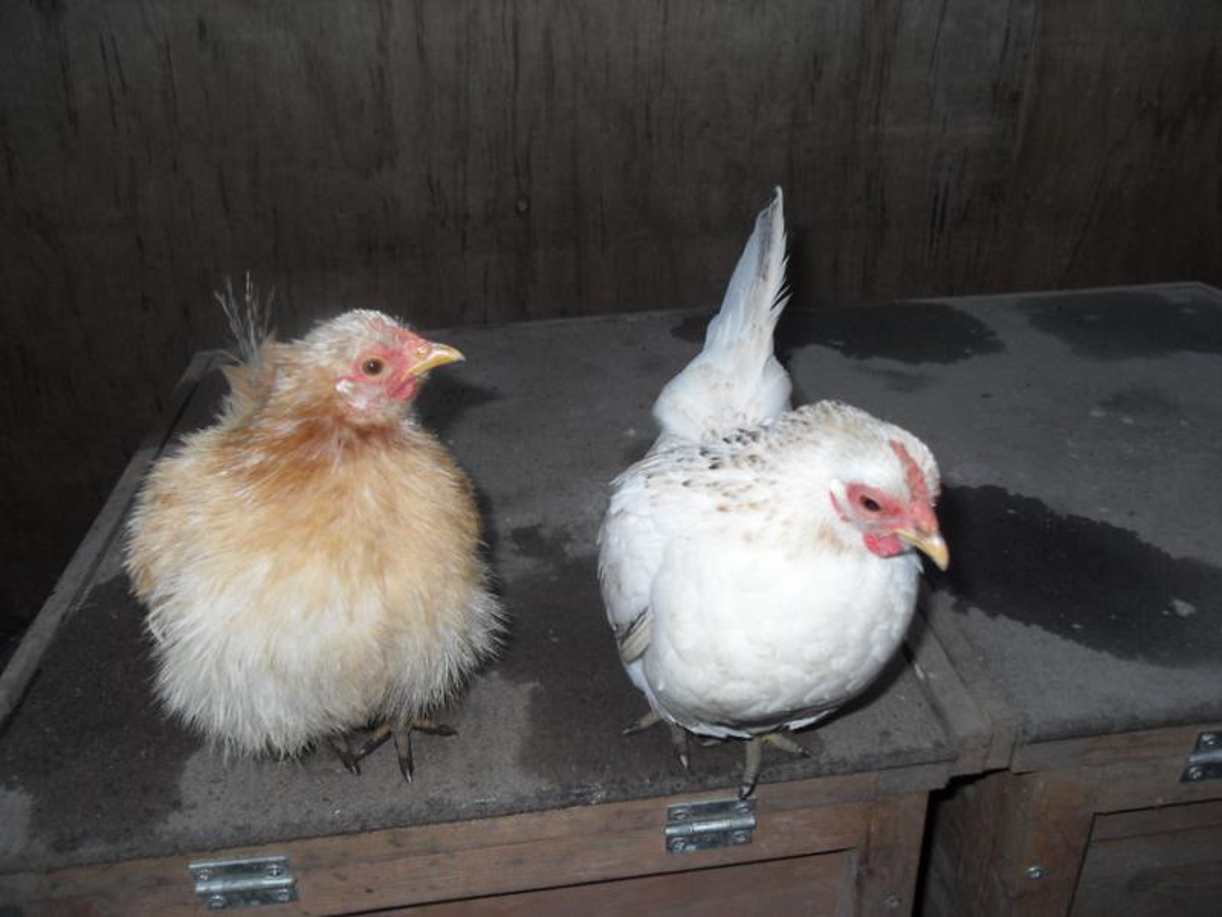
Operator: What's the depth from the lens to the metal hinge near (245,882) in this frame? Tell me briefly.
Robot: Approximately 60.0 centimeters.
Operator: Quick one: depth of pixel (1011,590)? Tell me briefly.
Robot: About 73.9 centimeters from the camera.
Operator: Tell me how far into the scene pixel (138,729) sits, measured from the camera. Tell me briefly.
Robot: 64.2 centimeters or so.
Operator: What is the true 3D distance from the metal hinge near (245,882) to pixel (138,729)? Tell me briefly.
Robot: Just about 10.6 centimeters.
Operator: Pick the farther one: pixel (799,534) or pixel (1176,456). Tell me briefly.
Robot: It would be pixel (1176,456).
